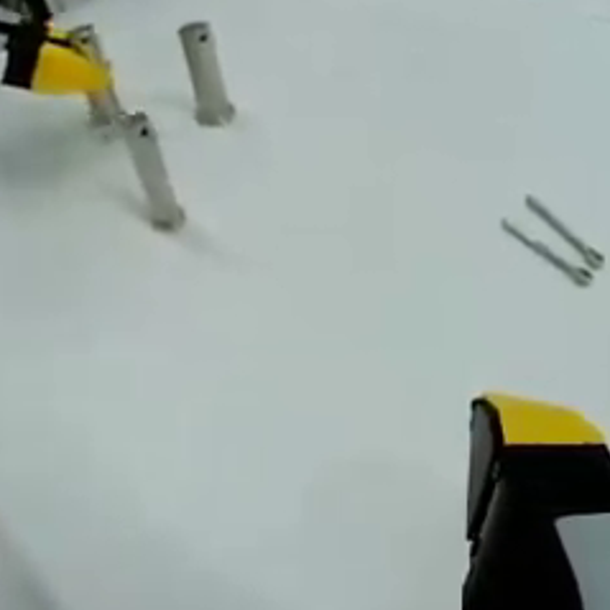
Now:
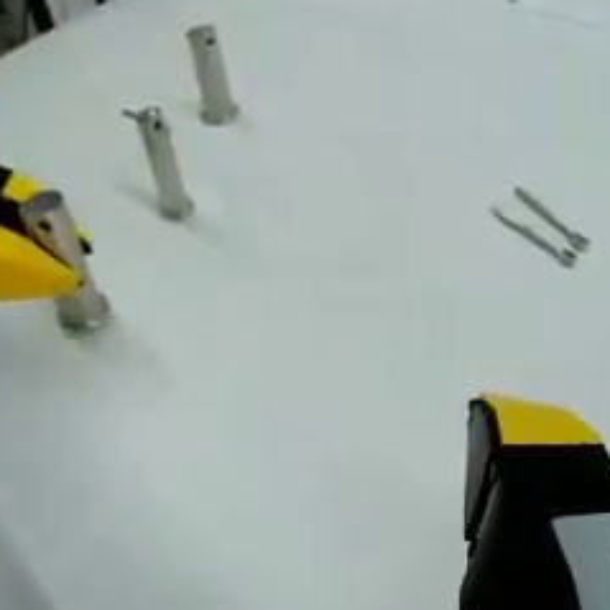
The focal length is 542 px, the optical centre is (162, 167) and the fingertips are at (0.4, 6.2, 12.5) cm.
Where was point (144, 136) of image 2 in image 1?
[131, 143]
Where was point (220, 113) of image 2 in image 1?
[215, 114]
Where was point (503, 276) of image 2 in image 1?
[512, 291]
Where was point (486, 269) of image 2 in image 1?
[494, 286]
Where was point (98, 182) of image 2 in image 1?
[88, 186]
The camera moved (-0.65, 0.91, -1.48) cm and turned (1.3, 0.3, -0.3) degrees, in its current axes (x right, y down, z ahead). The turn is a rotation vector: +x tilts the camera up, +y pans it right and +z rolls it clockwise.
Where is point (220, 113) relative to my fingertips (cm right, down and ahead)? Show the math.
Match in image 1: (215, 114)
Lens distortion: too large to triangulate
Depth by eye ≈ 36.5 cm
Right of the camera = (x - centre x) × depth / focal length = (220 - 162) × 36.5 / 542 = 3.9 cm
Down from the camera = (y - centre y) × depth / focal length = (113 - 167) × 36.5 / 542 = -3.6 cm
Offset = (right, down, depth) - fingertips = (3.9, -3.6, 36.5) - (0.4, 6.2, 12.5) = (3.5, -9.8, 24.0) cm
Between the fingers? no
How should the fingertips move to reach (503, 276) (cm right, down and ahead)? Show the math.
Match in image 1: (512, 291)
Lens distortion: too large to triangulate
Depth by eye ≈ 20.0 cm
Right of the camera ≈ 15.0 cm
Down from the camera ≈ 4.8 cm
Offset = (right, down, depth) - fingertips = (15.0, 4.8, 20.0) - (0.4, 6.2, 12.5) = (14.6, -1.4, 7.5) cm
Between the fingers? no
